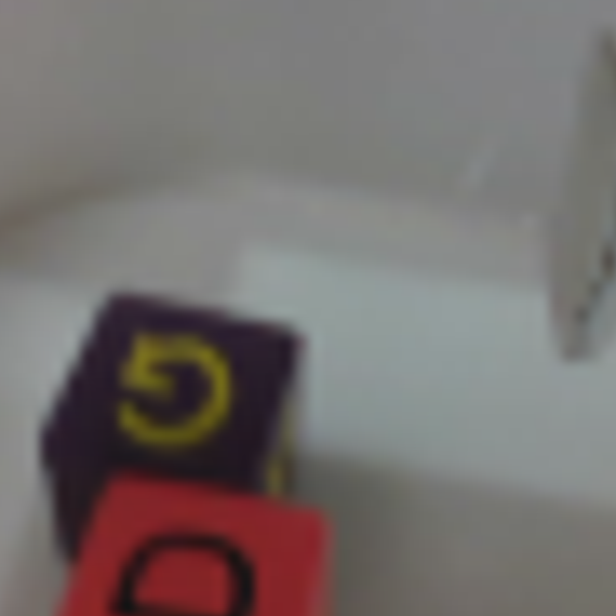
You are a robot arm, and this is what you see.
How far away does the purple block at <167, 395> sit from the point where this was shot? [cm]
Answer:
~22.3 cm.
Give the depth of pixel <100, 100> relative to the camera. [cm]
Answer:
~28.5 cm.
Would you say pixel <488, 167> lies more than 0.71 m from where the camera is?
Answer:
No.
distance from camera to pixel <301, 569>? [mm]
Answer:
~204 mm.
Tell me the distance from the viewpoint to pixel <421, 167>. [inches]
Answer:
~11.8 in.
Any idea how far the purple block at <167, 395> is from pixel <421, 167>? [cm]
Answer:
~9.9 cm.
